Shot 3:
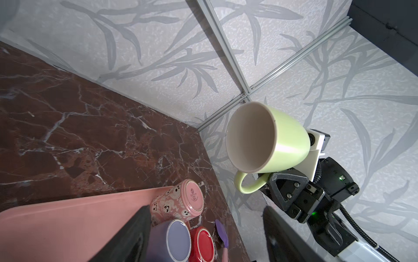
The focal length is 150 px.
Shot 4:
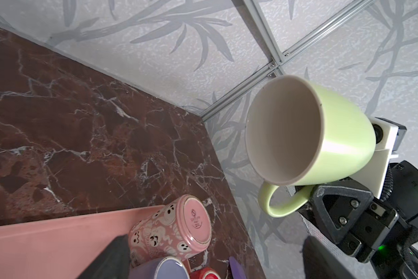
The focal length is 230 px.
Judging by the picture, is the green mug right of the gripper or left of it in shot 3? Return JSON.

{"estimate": "right"}

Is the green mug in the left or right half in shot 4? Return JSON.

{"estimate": "right"}

